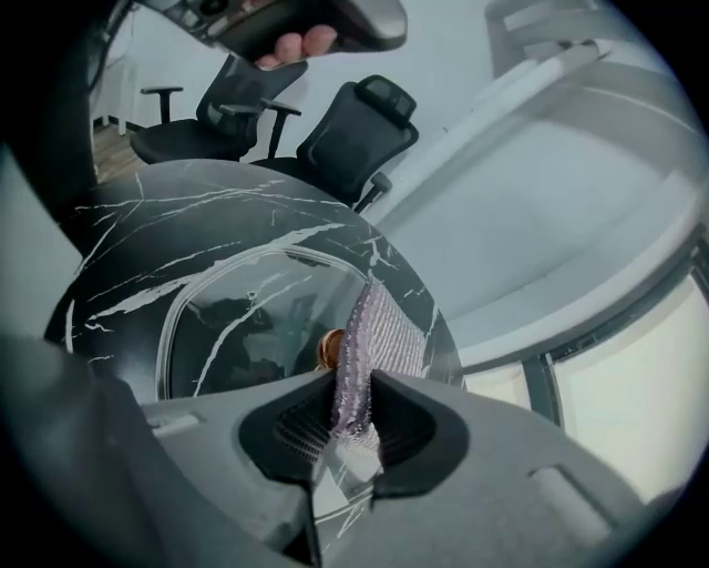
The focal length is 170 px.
Question: Looking at this photo, what's the depth of point <267, 362> (m)?
Answer: approximately 0.14 metres

Question: What's the straight distance from point <348, 285> over to point <391, 252> (m)?
Answer: approximately 0.20 metres

Question: Estimate depth: point <345, 361>. (in m)
Answer: approximately 0.10 metres

Question: Measure the straight-line distance from point <345, 361> to point <232, 324>. (in m)
Answer: approximately 0.11 metres

